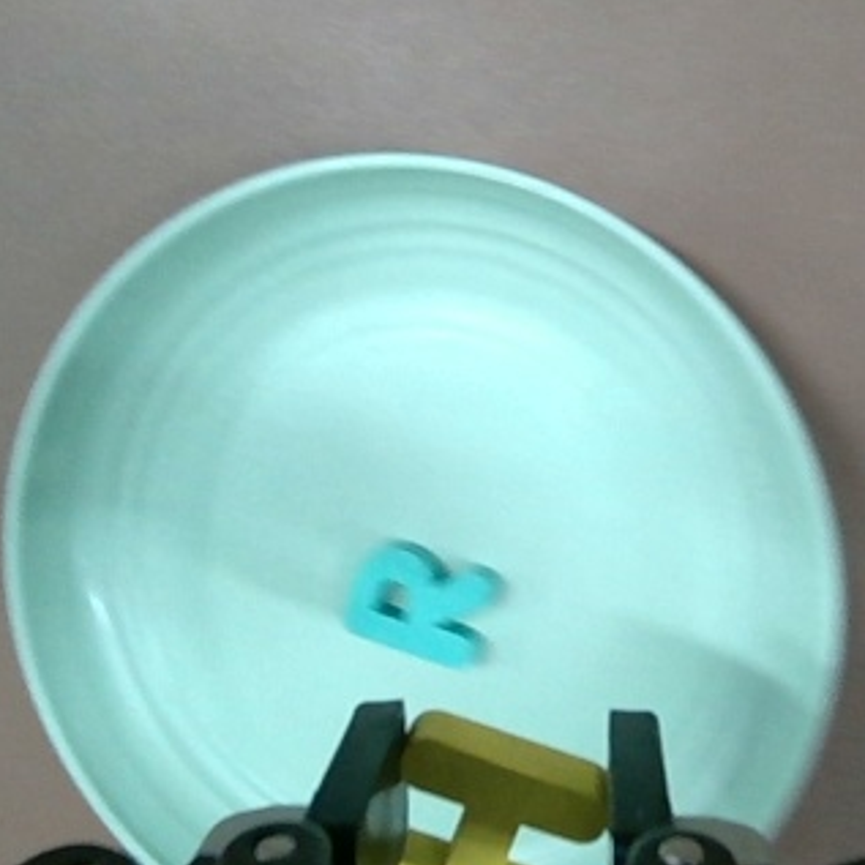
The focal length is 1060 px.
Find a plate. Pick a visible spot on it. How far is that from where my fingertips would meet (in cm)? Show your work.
Where the fingertips would meet: pixel (504, 798), depth ≈ 16.4 cm
Plate: pixel (358, 358), depth ≈ 26.0 cm
Ahead = object depth − fingertip depth = 26.0 − 16.4 = 9.6 cm
Right of the fingertips ≈ -4.2 cm
Down from the fingertips ≈ -7.2 cm
Straight-line distance = √(ahead² + right² + down²) = √(9.6² + (-4.2)² + (-7.2)²) = 12.7 cm
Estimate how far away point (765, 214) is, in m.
0.24
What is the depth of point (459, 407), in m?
0.26
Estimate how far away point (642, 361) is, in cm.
24.4
